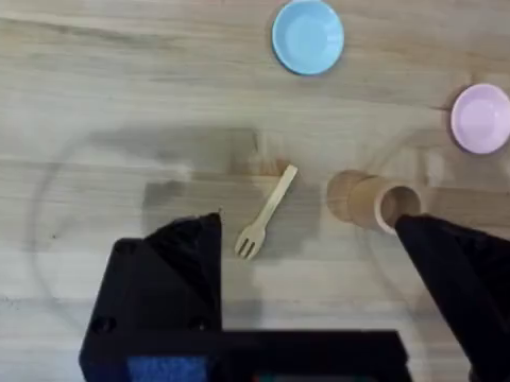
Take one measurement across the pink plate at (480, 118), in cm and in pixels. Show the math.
Real size ≈ 7.9 cm
Opposite edges: (481, 84), (481, 153)
Size in pixels = 153 - 84 = 69 px
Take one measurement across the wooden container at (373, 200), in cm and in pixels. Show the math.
Real size ≈ 5.7 cm
Opposite edges: (366, 227), (380, 176)
Size in pixels = √((380 - 366)² + (227 - 176)²) = 53 px
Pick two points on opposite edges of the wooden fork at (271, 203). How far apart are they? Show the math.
Real size ≈ 11.6 cm
Opposite edges: (240, 257), (294, 167)
Size in pixels = √((294 - 240)² + (257 - 167)²) = 105 px
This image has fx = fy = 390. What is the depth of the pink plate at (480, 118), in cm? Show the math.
Depth = focal length · real size / size in pixels = 390 · 7.9 / 69 = 44.7 cm
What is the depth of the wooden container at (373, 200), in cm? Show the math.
Depth = focal length · real size / size in pixels = 390 · 5.7 / 53 = 41.9 cm
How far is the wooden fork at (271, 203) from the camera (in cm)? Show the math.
Depth = focal length · real size / size in pixels = 390 · 11.6 / 105 = 43.1 cm
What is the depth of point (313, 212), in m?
0.437
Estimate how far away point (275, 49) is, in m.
0.408
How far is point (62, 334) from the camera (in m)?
0.406
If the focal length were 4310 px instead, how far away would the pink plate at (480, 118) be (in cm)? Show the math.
Depth = focal length · real size / size in pixels = 4310 · 7.9 / 69 = 493.5 cm
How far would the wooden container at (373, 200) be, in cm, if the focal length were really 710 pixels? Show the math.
Depth = focal length · real size / size in pixels = 710 · 5.7 / 53 = 76.4 cm
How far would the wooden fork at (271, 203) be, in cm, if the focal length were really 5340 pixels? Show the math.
Depth = focal length · real size / size in pixels = 5340 · 11.6 / 105 = 589.9 cm
